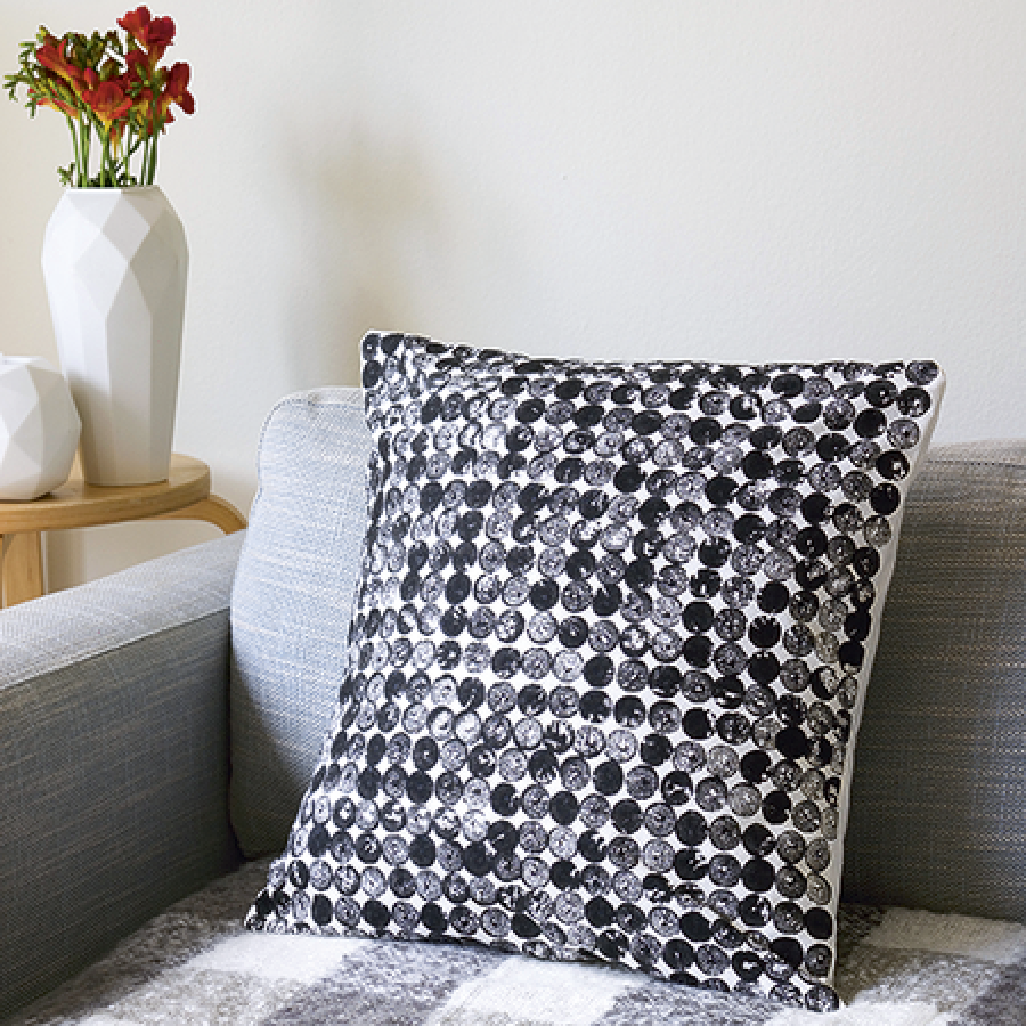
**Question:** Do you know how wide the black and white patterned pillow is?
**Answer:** ~1.6 ft

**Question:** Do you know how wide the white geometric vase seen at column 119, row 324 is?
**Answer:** ~0.4 ft

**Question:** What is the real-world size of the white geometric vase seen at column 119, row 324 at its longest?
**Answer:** ~1.0 ft

